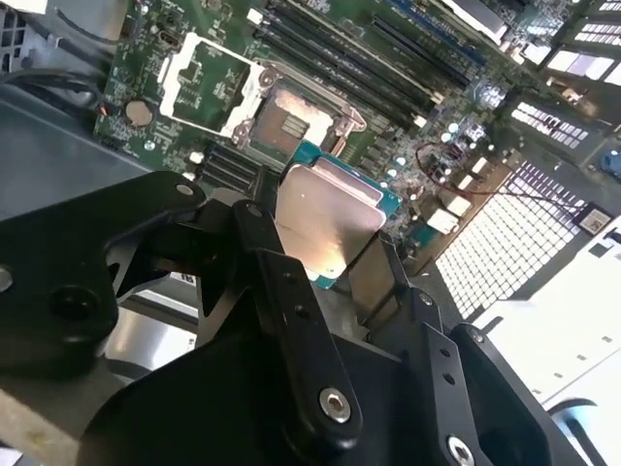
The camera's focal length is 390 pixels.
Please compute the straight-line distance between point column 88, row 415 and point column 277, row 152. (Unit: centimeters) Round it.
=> 29 cm
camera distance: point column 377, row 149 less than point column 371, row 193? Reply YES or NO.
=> NO
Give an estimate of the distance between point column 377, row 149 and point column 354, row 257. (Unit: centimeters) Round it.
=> 19 cm
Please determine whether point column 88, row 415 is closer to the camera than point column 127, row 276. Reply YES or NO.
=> YES
